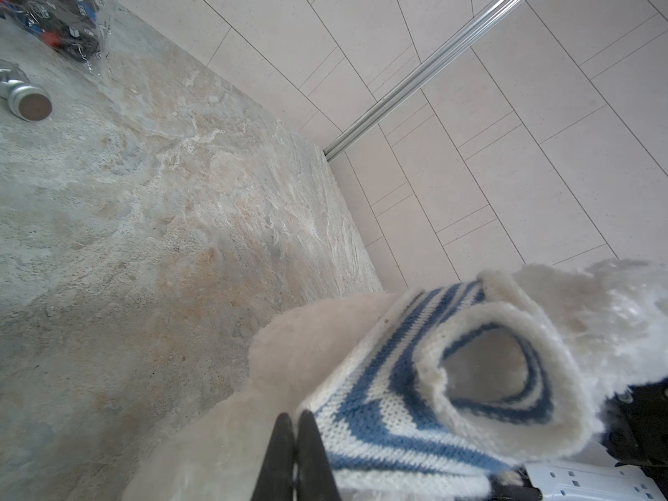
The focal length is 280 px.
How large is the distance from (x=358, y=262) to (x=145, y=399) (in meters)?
0.55

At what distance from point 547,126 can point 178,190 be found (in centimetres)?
79.2

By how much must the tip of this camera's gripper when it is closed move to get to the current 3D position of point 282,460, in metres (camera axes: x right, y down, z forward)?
(0.001, -0.006, -0.023)

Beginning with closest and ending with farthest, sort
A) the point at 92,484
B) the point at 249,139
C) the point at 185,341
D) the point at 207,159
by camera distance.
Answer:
the point at 92,484 → the point at 185,341 → the point at 207,159 → the point at 249,139

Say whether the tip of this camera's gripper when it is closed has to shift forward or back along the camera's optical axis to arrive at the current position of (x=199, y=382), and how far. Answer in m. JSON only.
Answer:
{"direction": "forward", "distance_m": 0.144}

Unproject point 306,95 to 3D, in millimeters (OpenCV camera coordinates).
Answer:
(-76, -364, 726)

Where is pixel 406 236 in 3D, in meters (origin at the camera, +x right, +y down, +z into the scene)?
(0.195, -0.031, 0.828)

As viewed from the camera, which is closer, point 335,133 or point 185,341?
point 185,341

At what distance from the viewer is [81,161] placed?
0.764ft

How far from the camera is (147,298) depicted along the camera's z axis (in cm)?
22.9

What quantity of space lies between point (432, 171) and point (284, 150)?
0.41 m

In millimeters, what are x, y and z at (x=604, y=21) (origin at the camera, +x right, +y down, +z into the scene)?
(548, -441, 699)

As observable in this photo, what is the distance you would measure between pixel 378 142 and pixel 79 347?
33.89 inches

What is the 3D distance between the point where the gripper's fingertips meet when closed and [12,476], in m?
0.17

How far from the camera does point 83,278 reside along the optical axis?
0.633ft

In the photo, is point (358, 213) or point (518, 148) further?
point (358, 213)

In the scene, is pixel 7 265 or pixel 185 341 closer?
pixel 7 265

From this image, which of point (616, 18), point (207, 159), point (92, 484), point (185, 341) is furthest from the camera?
point (616, 18)

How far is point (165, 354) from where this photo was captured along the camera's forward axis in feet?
0.72

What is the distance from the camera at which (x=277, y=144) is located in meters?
0.62

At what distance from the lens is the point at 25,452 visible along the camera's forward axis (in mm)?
130

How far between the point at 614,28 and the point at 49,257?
3.339 ft

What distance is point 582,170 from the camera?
0.69 m

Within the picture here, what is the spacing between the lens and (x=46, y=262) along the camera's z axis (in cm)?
17.7

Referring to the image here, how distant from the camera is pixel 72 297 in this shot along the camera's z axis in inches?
7.12

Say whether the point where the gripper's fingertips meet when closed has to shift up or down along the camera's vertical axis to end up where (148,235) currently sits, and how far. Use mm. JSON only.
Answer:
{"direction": "up", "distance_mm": 70}

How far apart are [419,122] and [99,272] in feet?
2.75
